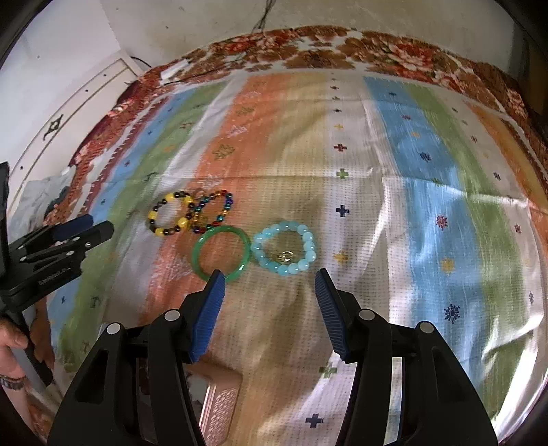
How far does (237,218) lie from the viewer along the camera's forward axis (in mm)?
265

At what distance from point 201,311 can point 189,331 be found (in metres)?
0.013

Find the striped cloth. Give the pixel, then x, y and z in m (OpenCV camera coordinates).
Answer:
(428, 213), at (0.197, -0.015, 0.214)

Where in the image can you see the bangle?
(221, 253)

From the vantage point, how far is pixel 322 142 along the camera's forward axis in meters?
0.304

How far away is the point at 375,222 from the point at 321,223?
2.56 inches

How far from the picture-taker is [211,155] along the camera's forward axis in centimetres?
34.1

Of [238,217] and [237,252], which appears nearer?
[237,252]

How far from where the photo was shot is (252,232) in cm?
25.1

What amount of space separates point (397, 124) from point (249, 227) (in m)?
0.321

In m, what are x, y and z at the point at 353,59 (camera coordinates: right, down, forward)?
(0.264, -0.539, 0.492)

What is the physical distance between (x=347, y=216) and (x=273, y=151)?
0.507 feet

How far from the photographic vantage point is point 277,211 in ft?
0.852

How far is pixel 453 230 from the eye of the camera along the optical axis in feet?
0.648

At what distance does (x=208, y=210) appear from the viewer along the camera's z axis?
280mm

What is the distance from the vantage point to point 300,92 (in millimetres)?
406

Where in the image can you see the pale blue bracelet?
[284,248]

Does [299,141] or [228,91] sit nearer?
[299,141]

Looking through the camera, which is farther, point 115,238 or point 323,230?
point 115,238

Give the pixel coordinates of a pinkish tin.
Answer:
(219, 405)

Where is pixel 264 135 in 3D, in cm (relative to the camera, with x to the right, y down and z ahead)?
(-1.6, -15.5, 34.1)
